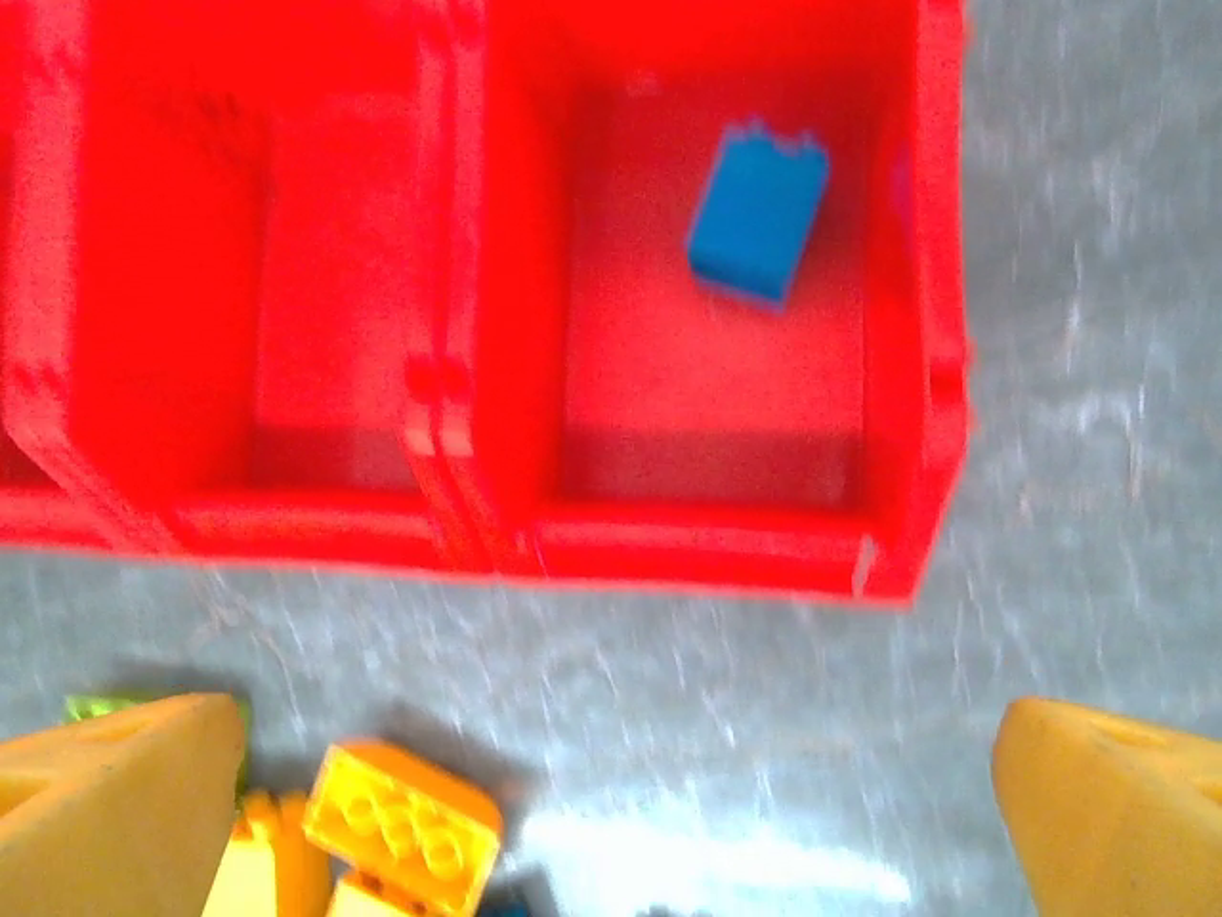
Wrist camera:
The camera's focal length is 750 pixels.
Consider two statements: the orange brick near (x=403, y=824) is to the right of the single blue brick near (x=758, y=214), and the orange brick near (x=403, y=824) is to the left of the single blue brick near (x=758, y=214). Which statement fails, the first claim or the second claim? the first claim
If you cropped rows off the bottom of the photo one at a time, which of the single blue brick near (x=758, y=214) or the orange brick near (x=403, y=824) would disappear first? the orange brick
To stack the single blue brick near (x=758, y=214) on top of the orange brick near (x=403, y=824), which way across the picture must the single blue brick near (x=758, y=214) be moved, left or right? left
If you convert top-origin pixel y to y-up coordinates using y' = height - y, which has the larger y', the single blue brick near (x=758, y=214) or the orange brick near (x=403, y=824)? the single blue brick
